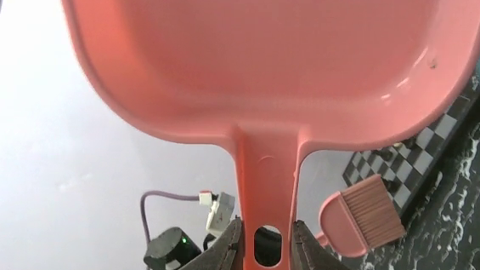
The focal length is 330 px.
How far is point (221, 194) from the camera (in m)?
0.48
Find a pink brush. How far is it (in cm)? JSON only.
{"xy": [359, 221], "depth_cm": 50.8}
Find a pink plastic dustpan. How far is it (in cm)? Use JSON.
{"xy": [274, 70], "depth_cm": 14.3}
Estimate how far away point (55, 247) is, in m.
0.89
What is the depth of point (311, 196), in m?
0.95
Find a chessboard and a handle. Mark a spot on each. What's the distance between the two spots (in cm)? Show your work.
Chessboard: at (404, 167), depth ≈ 64.0 cm
Handle: at (267, 158), depth ≈ 13.7 cm
Offset across the image ≈ 25.8 cm
Depth offset = 64.0 − 13.7 = 50.3 cm
Total distance = √(offset across the image² + depth offset²) = √(25.8² + 50.3²) = 56.5 cm
